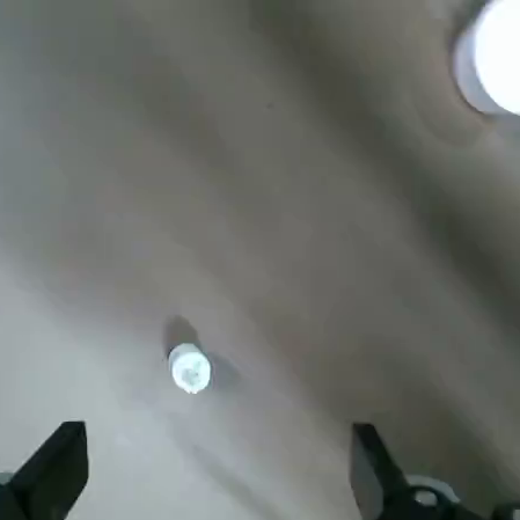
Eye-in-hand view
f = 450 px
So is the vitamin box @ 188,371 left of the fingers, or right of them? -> left
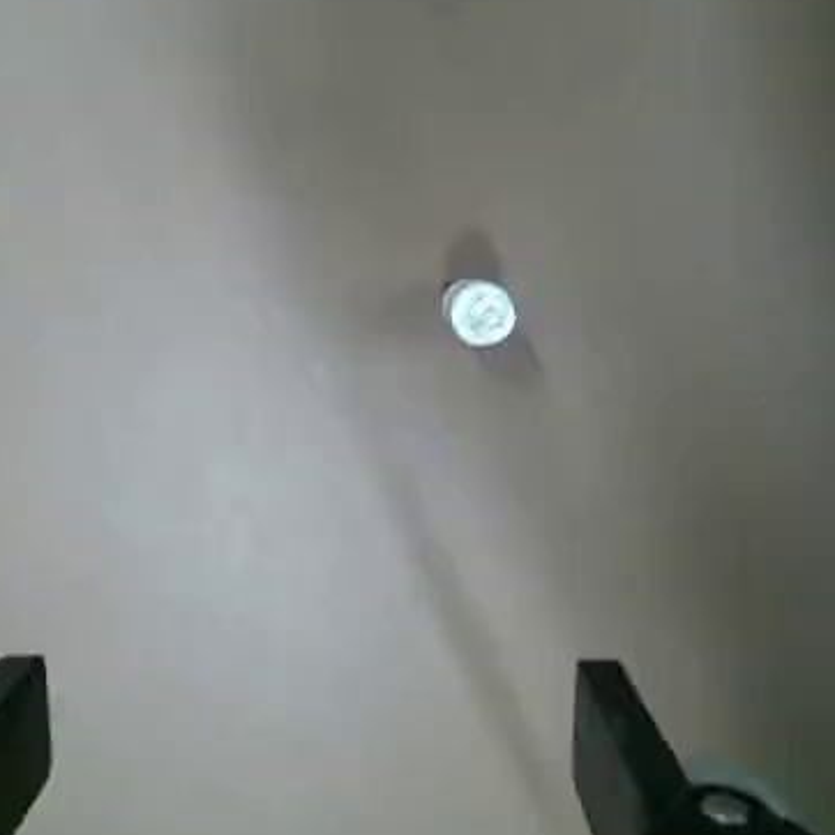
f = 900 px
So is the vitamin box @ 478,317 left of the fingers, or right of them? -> right
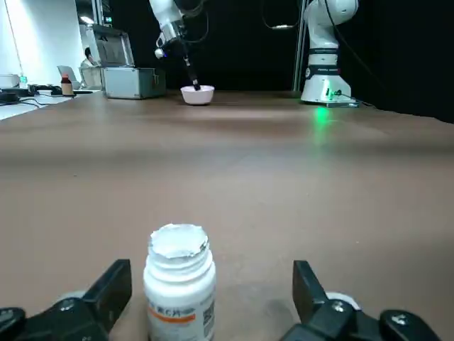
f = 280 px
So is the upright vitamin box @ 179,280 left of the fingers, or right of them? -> left
